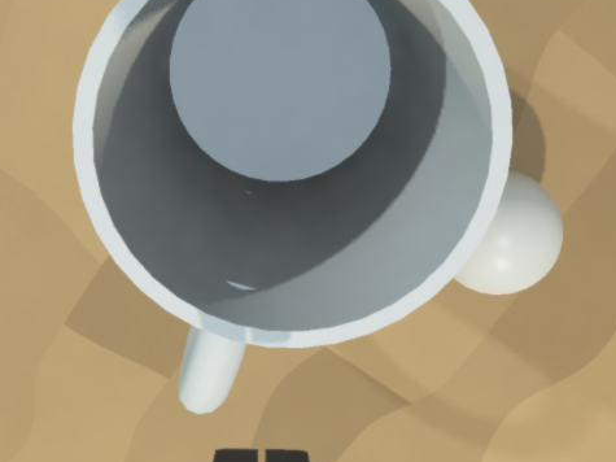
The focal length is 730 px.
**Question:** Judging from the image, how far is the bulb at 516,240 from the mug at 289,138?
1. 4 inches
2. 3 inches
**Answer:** 2

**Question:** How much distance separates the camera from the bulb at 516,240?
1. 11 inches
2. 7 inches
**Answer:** 2

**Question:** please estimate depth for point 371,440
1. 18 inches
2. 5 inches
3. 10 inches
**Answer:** 3

